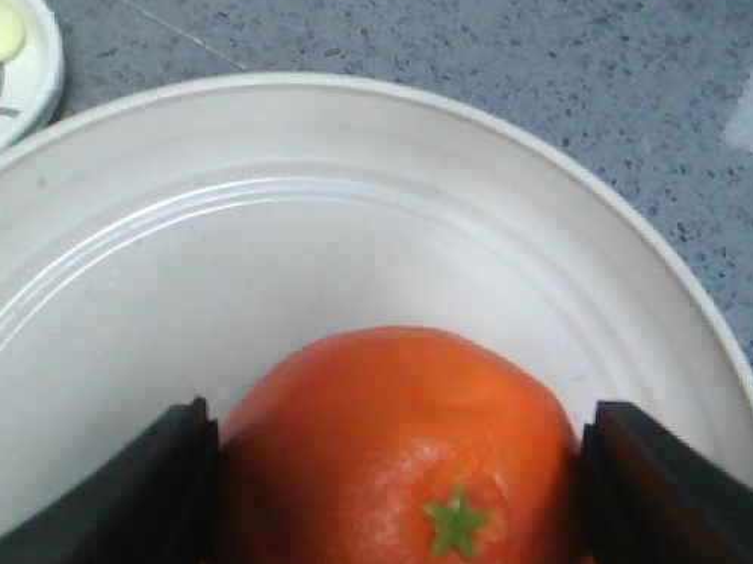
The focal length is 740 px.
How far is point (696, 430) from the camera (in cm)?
16.2
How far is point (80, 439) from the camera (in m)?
0.165
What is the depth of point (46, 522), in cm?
7.9
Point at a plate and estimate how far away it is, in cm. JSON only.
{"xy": [11, 96], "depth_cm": 19.1}
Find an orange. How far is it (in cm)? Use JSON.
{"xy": [401, 540], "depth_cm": 9.8}
